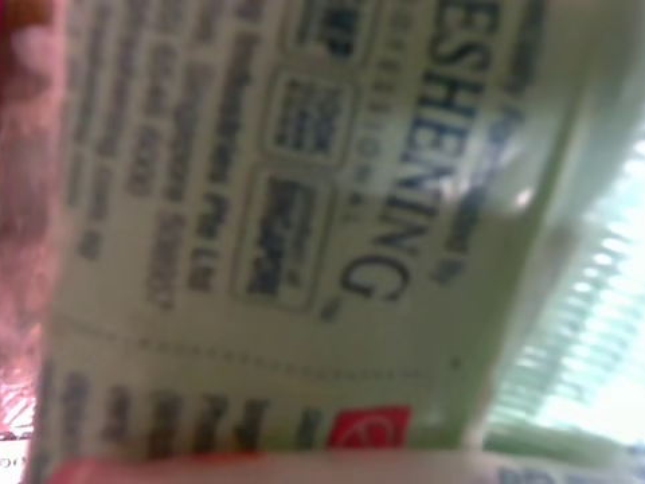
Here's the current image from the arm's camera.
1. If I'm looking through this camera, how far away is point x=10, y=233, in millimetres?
roughly 98 millimetres
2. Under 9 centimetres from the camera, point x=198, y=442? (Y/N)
Y
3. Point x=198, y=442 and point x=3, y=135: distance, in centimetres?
roughly 7.5 centimetres
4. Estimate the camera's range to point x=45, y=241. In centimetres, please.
roughly 9.9 centimetres
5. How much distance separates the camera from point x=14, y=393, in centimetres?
roughly 10.2 centimetres
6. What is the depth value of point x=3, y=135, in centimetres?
roughly 9.4 centimetres
